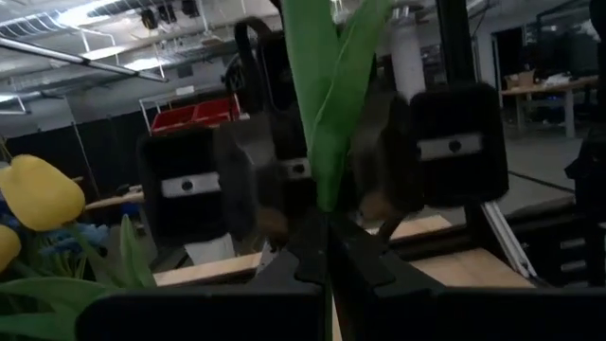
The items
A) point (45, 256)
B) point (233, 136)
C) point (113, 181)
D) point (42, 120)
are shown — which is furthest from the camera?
point (42, 120)

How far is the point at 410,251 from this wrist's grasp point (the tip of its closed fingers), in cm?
52.6

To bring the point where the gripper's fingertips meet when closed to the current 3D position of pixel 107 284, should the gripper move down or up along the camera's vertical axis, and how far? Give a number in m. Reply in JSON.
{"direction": "down", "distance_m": 0.056}

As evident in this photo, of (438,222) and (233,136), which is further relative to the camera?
(438,222)

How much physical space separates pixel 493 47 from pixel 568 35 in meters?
0.881

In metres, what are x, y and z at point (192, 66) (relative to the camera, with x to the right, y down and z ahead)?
(-1.716, -1.624, 4.662)

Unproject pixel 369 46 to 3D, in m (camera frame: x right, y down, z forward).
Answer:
(0.022, -0.043, 0.105)

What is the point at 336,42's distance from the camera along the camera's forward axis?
0.340 feet

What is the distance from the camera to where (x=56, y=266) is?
0.705 feet

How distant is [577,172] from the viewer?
0.590m

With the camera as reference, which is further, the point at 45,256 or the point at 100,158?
the point at 100,158

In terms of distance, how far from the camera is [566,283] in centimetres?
55.2

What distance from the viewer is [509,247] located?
0.498 metres

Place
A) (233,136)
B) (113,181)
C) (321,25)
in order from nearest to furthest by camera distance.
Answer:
1. (321,25)
2. (233,136)
3. (113,181)

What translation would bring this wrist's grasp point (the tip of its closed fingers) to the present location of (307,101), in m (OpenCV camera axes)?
(-0.009, -0.044, -0.001)

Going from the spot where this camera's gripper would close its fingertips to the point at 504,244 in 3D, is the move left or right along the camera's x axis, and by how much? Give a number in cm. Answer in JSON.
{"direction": "right", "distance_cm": 32.2}

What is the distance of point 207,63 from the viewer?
15.363ft

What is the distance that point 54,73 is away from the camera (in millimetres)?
4264

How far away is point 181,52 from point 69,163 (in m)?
2.159

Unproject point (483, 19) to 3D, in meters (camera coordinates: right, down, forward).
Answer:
(2.785, -2.400, 4.739)

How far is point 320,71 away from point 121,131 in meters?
4.467

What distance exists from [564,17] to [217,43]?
4888 millimetres

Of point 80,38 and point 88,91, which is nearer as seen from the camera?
point 80,38

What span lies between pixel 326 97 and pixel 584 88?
542.0 centimetres

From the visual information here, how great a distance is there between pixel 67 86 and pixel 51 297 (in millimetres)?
5598

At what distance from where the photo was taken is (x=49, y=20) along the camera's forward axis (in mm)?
3409

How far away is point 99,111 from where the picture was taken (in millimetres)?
4512
